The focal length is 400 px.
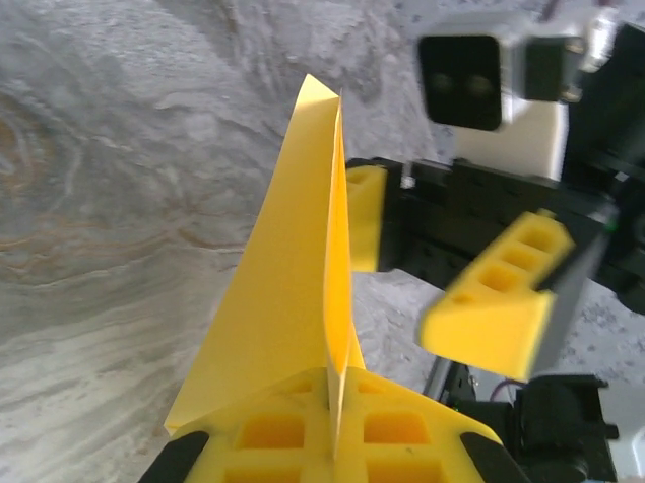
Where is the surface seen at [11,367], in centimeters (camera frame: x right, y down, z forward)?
(-9.9, 4.0, 12.7)

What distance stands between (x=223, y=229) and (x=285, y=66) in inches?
5.84

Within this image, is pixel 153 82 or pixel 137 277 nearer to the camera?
pixel 137 277

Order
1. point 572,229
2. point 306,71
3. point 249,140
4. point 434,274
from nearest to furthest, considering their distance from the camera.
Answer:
1. point 572,229
2. point 434,274
3. point 249,140
4. point 306,71

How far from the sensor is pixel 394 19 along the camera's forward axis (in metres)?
0.54

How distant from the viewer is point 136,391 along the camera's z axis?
0.16m

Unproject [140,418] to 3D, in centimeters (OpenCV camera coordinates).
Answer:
(-7.2, 7.0, 15.8)

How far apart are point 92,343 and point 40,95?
9.4 centimetres

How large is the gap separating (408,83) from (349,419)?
0.55 metres

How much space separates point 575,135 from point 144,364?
23.5 cm

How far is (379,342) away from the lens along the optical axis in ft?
1.11

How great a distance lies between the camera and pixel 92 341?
148 millimetres

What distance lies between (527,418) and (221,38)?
0.40 m

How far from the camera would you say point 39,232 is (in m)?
0.14

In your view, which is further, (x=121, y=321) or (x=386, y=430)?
(x=121, y=321)

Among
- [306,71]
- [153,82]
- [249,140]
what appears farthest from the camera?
[306,71]

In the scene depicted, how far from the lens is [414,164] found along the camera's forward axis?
8.67 inches

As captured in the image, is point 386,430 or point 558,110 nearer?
point 386,430

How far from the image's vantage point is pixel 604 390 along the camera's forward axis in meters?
0.35

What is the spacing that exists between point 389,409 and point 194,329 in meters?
0.14

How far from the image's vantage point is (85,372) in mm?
144

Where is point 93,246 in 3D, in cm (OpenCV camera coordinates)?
(-8.9, 0.2, 15.5)

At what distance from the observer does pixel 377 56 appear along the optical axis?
45.8 cm
